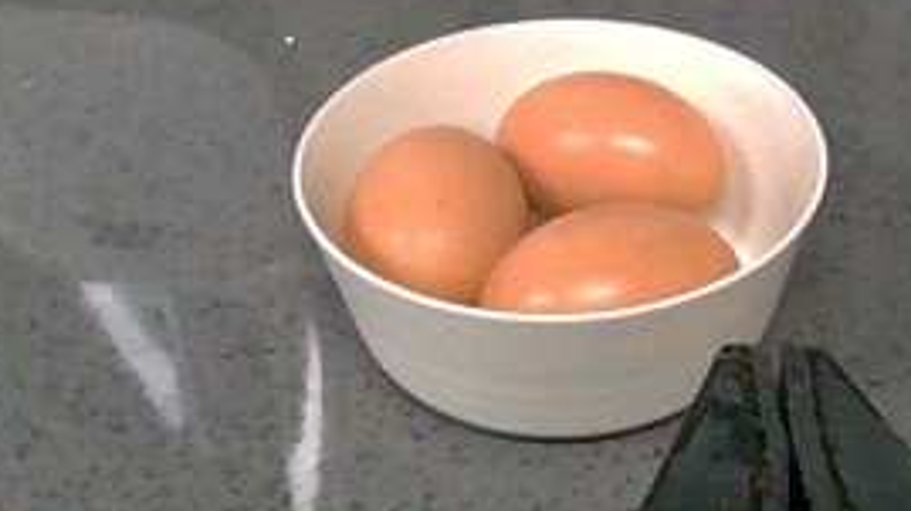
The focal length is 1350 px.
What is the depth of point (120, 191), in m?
0.37
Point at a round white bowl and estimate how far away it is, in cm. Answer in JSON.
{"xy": [502, 370], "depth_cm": 26.8}
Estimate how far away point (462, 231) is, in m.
0.29
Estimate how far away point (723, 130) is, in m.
0.34
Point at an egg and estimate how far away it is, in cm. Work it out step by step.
Position in the image: (601, 258)
Endpoints: (491, 271), (727, 242)
Apparent size = √((727 − 491)² + (271 − 242)²) = 238 px
Physical size ≈ 5.1 cm
Distance = focal length × physical size / apparent size = 1350 × 5.1 / 238 = 28.9 cm
